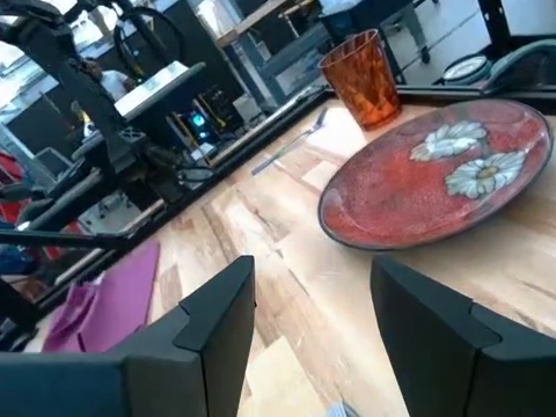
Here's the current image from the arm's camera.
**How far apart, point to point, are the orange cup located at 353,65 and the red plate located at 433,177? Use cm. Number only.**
22.8

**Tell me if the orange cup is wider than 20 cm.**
No.

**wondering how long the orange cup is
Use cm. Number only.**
14.1

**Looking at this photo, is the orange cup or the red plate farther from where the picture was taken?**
orange cup

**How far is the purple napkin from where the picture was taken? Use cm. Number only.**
56.5

